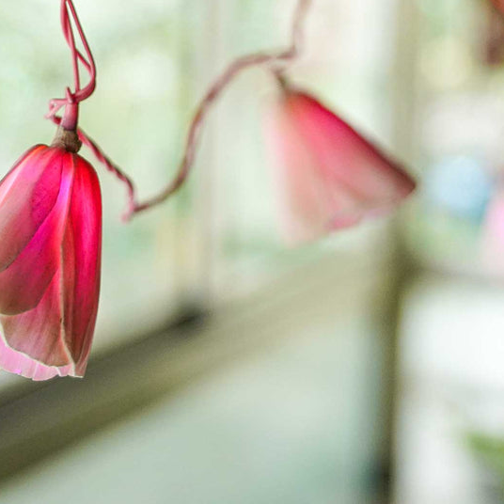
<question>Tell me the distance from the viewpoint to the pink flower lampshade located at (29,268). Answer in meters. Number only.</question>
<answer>0.376</answer>
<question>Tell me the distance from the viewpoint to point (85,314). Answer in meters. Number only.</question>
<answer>0.385</answer>
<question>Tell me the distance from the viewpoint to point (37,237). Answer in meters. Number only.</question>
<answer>0.383</answer>
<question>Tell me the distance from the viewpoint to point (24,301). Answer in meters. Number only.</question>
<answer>0.368</answer>
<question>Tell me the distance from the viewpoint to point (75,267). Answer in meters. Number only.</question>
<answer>0.388</answer>
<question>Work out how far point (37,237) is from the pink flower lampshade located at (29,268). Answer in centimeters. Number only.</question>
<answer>1.1</answer>
